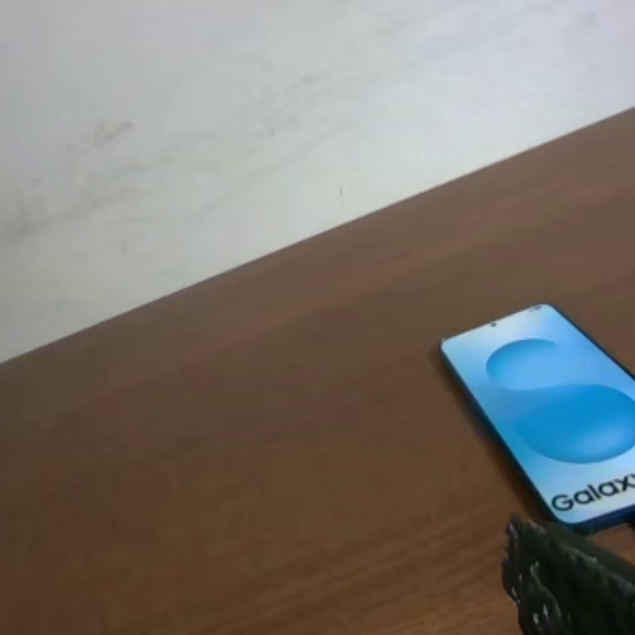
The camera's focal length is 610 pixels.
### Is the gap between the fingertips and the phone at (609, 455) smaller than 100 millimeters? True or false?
False.

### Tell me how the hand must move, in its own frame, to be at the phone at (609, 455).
Right 168 millimeters, then down 99 millimeters, then forward 153 millimeters.

